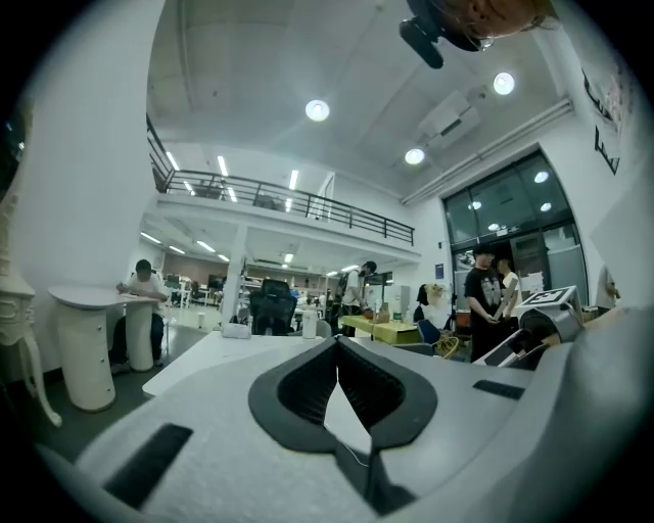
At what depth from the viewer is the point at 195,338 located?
2385mm

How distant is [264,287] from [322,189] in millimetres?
5344

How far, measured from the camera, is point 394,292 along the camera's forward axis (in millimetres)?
5361

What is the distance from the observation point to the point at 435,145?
133.24 inches

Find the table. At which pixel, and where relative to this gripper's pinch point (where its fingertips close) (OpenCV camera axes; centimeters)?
(221, 355), offset (-45.7, 32.9, 38.3)

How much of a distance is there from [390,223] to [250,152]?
5.643m

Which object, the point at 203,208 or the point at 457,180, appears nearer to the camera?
the point at 203,208

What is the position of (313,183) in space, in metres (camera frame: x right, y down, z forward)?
(-0.780, -3.346, 6.101)

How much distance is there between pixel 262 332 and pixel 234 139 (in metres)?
5.446

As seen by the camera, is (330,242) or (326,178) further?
(326,178)

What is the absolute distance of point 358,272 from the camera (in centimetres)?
287.5

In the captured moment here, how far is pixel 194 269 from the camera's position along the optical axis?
18.398 ft

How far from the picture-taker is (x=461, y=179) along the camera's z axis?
3.643 metres

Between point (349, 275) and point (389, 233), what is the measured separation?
3.108 meters

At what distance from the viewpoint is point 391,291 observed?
5.517 metres

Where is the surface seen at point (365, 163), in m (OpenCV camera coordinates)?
(1.184, -3.473, 4.854)

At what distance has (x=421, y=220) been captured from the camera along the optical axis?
5226 mm

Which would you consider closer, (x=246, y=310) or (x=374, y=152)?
(x=246, y=310)
